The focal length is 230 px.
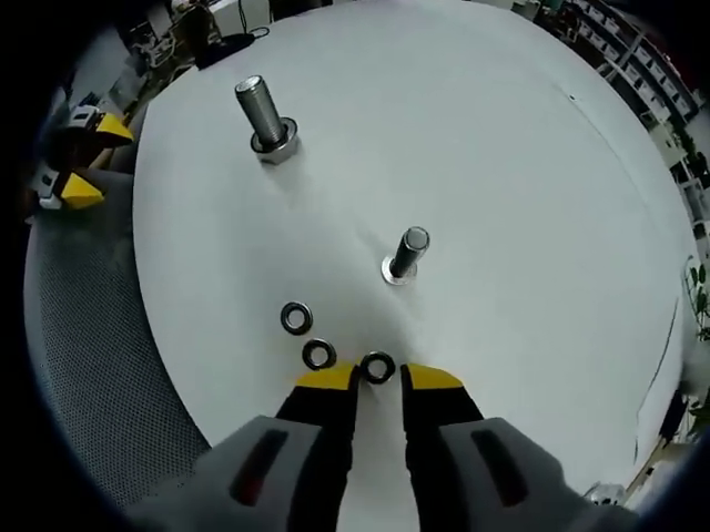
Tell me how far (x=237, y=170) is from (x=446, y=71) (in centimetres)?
23.1

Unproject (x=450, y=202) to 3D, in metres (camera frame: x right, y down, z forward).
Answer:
(0.054, -0.041, 0.143)

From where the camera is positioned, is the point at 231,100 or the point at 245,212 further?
the point at 231,100

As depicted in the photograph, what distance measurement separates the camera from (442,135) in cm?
15.5

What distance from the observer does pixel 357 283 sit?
0.133 m

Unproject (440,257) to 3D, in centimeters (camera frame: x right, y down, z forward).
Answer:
(4.3, -0.5, 13.5)

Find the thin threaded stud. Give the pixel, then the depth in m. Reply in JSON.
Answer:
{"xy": [408, 253], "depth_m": 0.080}

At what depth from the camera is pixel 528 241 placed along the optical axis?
0.448ft

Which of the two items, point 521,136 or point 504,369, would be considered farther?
point 521,136

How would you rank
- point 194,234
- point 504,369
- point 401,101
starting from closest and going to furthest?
point 504,369 → point 194,234 → point 401,101

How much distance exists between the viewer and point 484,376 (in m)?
0.120

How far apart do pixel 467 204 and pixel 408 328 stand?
0.291 ft

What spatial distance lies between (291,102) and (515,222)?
0.212 metres

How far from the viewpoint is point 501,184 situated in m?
0.146

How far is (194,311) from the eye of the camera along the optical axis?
5.15 inches

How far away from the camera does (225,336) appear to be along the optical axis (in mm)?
128

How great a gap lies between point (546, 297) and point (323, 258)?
0.503 feet

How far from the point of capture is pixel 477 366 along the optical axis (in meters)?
0.121

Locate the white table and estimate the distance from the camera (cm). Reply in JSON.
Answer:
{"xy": [533, 200], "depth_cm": 14.3}
